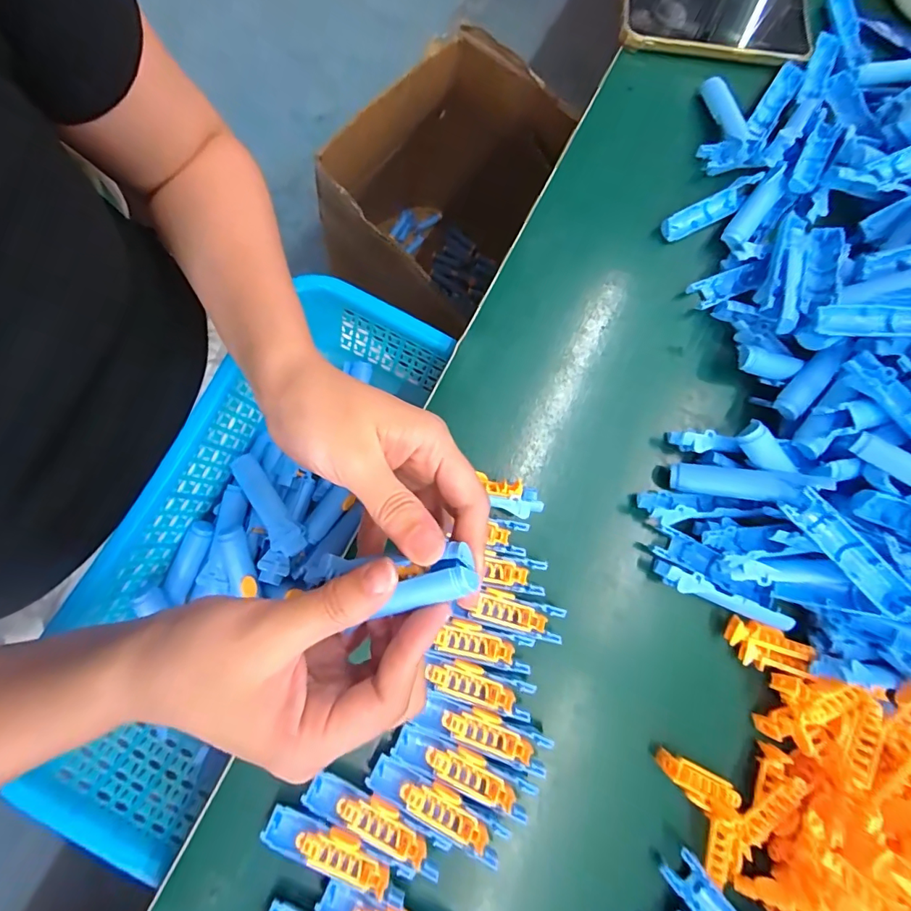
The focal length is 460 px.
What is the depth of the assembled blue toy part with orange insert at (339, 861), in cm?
23.3
